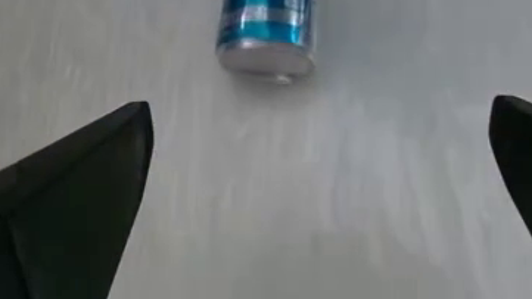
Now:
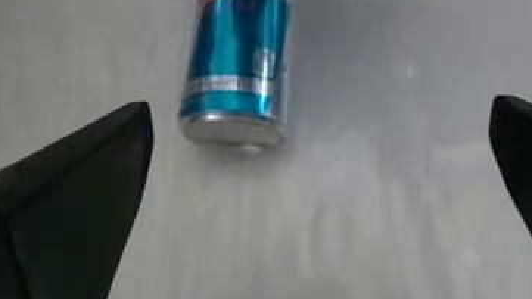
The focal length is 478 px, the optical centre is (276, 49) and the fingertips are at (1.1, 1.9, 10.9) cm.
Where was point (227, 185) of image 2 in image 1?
[259, 116]
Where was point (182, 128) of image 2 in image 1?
[219, 57]
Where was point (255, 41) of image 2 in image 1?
out of view
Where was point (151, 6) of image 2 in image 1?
out of view
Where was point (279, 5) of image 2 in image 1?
out of view
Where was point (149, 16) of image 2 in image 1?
out of view
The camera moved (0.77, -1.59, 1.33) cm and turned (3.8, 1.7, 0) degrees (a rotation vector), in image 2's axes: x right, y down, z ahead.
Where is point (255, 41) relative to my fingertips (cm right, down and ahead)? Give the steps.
Match in image 1: out of view, so can't triangulate
Depth by eye ≈ 21.5 cm
Right of the camera = (x − centre x) × depth / focal length = (255 − 276) × 21.5 / 478 = -0.9 cm
Down from the camera = (y − centre y) × depth / focal length = (41 − 49) × 21.5 / 478 = -0.4 cm
Offset = (right, down, depth) − fingertips = (-0.9, -0.4, 21.5) − (1.1, 1.9, 10.9) = (-2.0, -2.3, 10.6) cm
Between the fingers? no
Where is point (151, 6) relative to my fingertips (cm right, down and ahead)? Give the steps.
Match in image 1: out of view, so can't triangulate
Depth by eye ≈ 29.2 cm
Right of the camera = (x − centre x) × depth / focal length = (151 − 276) × 29.2 / 478 = -7.6 cm
Down from the camera = (y − centre y) × depth / focal length = (6 − 49) × 29.2 / 478 = -2.6 cm
Offset = (right, down, depth) − fingertips = (-7.6, -2.6, 29.2) − (1.1, 1.9, 10.9) = (-8.7, -4.5, 18.3) cm
Between the fingers? no
